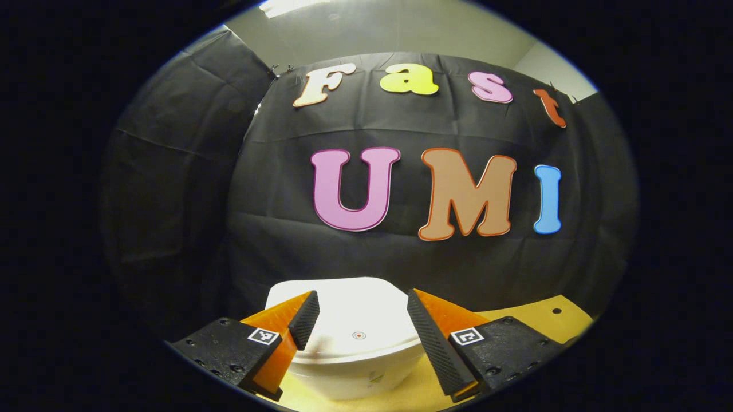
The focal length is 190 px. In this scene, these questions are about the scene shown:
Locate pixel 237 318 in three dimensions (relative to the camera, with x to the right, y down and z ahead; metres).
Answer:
(-0.677, 0.659, 0.585)

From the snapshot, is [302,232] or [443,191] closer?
[443,191]

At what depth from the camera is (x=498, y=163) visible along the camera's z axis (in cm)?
43.3

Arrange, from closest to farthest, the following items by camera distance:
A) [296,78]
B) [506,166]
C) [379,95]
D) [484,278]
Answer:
[506,166] < [484,278] < [379,95] < [296,78]

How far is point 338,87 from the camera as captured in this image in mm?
596

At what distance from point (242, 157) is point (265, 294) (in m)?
0.727

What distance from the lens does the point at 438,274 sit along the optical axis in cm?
51.3

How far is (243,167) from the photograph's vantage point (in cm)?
65.2

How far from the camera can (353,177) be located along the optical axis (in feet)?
1.828

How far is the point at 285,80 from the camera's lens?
682mm

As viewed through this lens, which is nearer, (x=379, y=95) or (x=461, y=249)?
(x=461, y=249)

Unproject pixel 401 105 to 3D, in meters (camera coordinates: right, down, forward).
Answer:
(0.121, -0.408, 0.529)

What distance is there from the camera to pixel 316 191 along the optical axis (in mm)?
587

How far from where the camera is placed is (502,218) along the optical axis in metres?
0.450

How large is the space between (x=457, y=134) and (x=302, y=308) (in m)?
0.609

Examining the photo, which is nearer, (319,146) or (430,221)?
(430,221)

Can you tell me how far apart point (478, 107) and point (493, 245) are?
53.8 cm

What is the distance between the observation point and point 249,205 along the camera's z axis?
64.7cm

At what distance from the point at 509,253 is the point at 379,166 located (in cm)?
54.3

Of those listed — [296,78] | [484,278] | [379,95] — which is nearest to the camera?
[484,278]

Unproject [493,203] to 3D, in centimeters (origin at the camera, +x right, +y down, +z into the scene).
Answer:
(38.3, -1.3, 45.2)

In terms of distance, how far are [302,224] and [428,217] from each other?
16.42 inches

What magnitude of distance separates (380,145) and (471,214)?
14.38 inches
